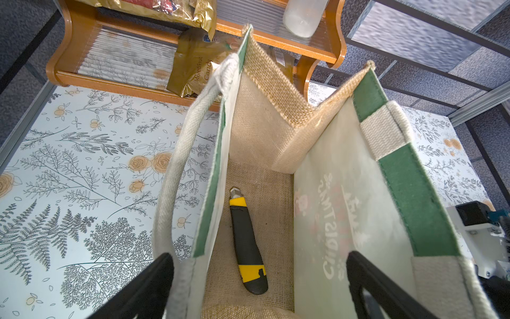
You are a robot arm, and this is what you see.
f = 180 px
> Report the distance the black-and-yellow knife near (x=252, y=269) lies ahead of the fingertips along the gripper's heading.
about 111 mm
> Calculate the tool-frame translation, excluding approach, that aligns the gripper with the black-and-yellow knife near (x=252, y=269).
left 8 mm / down 179 mm
